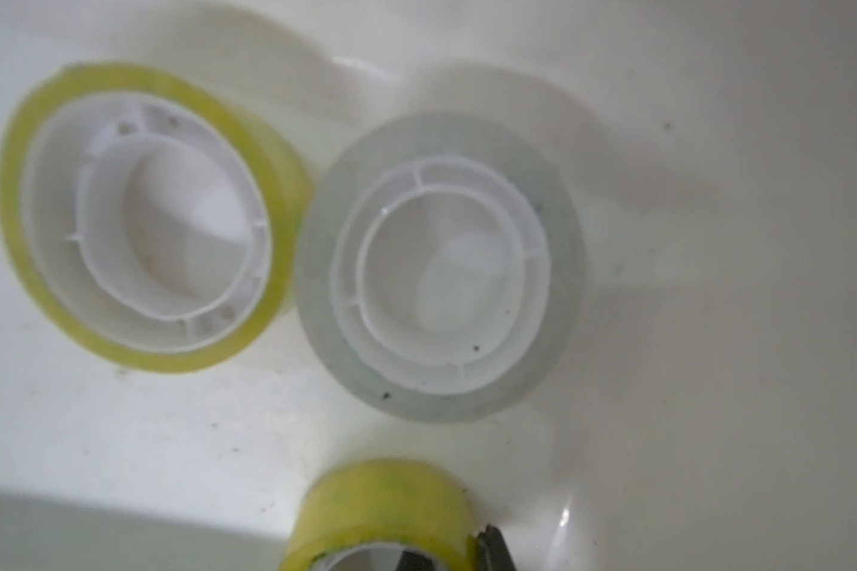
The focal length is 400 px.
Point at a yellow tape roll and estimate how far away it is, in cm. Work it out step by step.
Location: (41, 202)
Edge pixels: (109, 359), (178, 78)
Span in pixels = sqrt((178 - 109)**2 + (359 - 78)**2) = 289 px
Physical span ~ 4.2 cm
Distance from the camera = focal length * physical span / span in pixels = 400 * 4.2 / 289 = 5.8 cm
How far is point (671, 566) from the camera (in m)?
0.115
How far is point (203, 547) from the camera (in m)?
0.100
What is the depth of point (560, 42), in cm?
7.3
